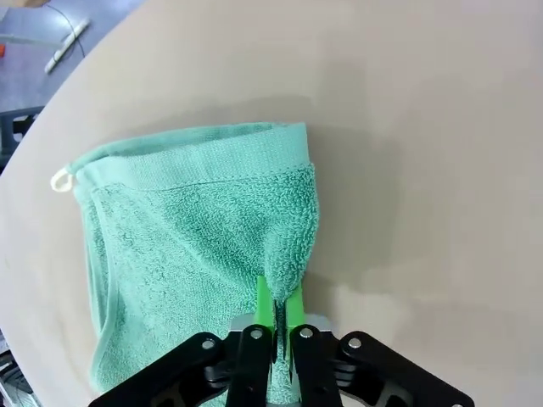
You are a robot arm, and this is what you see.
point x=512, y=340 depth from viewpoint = 12.6 centimeters
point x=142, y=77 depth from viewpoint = 17.9 centimeters
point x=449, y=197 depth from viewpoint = 13.0 centimeters
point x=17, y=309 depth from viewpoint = 35.2 centimeters
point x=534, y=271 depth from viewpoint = 11.7 centimeters
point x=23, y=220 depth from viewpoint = 27.9 centimeters
